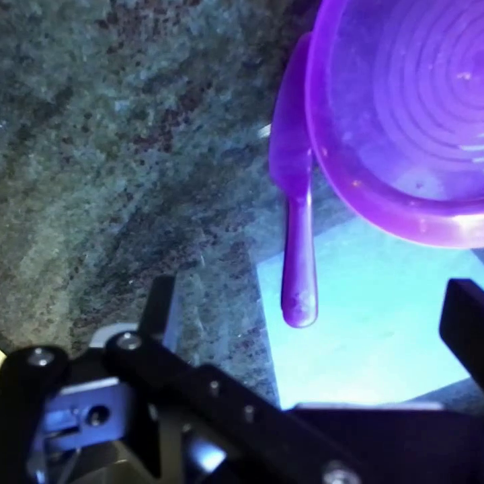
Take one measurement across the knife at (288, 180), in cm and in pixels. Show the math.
True size ≈ 1.9 cm
Edge pixels: (273, 180), (310, 180)
Size in pixels = 310 - 273 = 37 px
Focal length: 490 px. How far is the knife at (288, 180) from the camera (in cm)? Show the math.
Distance = focal length * true size / size in pixels = 490 * 1.9 / 37 = 25.2 cm
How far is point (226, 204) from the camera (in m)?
0.269
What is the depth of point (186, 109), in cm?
24.0
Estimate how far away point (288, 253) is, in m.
0.285
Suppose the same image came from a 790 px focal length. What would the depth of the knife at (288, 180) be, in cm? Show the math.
Distance = focal length * true size / size in pixels = 790 * 1.9 / 37 = 40.6 cm
